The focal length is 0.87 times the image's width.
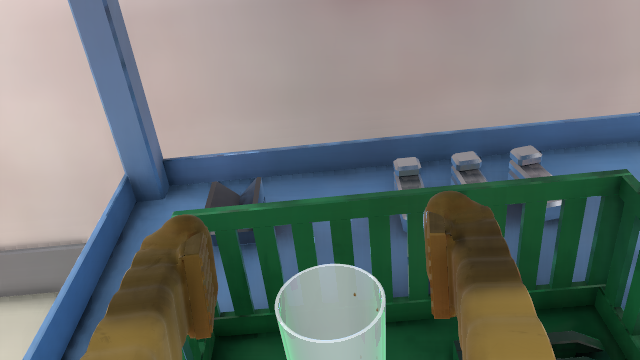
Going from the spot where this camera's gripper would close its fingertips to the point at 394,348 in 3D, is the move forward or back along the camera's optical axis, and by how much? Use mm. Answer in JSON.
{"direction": "forward", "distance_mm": 169}

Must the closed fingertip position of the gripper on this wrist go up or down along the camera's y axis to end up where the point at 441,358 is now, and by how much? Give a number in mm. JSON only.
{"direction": "down", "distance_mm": 94}

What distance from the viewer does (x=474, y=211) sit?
21.3 centimetres

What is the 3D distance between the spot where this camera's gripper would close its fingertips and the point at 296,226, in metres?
0.143

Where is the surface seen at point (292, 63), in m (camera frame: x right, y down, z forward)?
(-0.040, -0.169, 0.809)

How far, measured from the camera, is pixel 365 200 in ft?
1.191

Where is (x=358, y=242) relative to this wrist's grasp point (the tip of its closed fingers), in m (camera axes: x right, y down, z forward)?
(0.036, 0.028, 0.285)

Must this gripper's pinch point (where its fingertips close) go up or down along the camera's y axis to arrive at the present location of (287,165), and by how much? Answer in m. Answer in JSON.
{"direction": "up", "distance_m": 0.047}

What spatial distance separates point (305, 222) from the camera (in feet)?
1.219

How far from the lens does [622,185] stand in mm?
356

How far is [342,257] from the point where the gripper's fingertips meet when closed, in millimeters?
160

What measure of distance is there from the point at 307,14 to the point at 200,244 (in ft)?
2.041

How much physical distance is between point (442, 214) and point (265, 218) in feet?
0.587

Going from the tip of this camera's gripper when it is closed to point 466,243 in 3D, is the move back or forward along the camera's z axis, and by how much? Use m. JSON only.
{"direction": "back", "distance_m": 0.047}

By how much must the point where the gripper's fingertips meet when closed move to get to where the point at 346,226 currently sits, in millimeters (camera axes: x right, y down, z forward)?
(18, 1, 143)

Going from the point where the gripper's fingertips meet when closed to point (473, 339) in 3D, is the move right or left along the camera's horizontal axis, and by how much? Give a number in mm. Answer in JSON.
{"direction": "right", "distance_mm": 35}

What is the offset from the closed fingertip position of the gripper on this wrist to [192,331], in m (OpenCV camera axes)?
(-0.046, 0.024, -0.032)

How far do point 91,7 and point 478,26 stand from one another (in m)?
0.517

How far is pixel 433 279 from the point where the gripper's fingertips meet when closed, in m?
0.054

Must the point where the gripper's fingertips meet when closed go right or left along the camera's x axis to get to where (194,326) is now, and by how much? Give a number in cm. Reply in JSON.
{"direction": "left", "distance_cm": 4.5}
